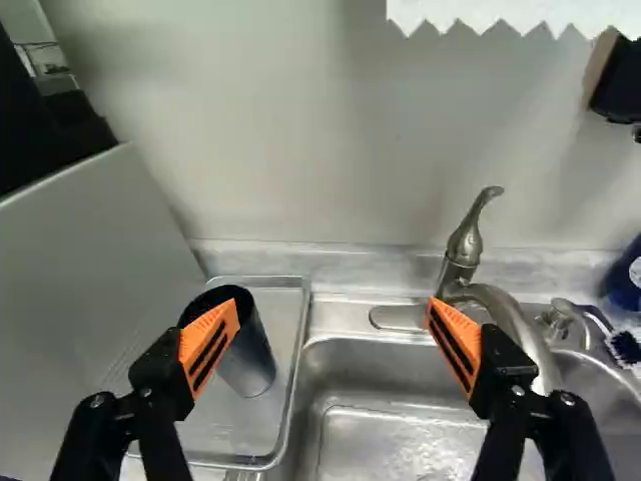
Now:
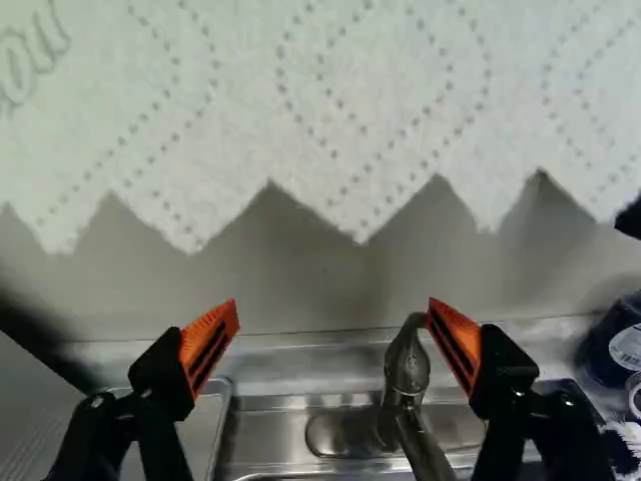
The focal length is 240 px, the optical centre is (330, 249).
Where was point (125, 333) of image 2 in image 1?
[236, 233]
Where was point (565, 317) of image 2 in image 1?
[592, 251]
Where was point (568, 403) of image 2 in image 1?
on the gripper
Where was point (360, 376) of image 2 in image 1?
[411, 285]
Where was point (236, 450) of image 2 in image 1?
[317, 321]
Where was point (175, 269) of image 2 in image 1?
[291, 176]
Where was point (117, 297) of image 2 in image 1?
[241, 198]
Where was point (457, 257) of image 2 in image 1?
[508, 180]
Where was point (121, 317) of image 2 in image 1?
[238, 217]
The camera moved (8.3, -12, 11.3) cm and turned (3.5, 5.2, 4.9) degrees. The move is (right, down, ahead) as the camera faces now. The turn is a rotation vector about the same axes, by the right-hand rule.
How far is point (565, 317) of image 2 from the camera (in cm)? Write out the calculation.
In image 1: (592, 251)
Lens distortion: too large to triangulate
Depth by eye ≈ 37.7 cm
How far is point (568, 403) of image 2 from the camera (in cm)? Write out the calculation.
In image 1: it moves with the camera, so can't triangulate
Depth by eye ≈ 9.7 cm
